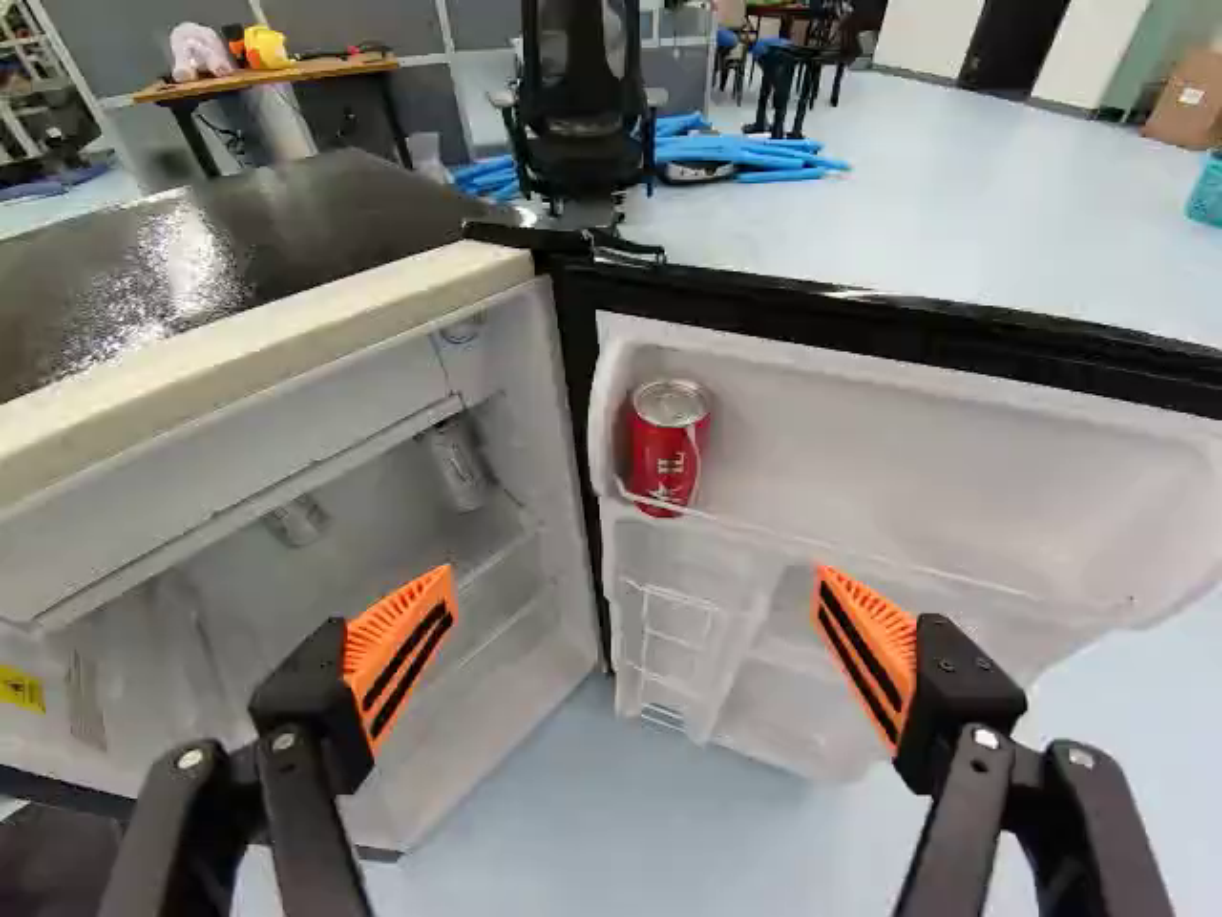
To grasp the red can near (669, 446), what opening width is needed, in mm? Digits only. 50
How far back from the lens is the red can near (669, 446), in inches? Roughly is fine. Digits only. 12
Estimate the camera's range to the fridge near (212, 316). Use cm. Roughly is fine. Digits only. 26
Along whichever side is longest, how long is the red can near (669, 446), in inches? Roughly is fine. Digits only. 4
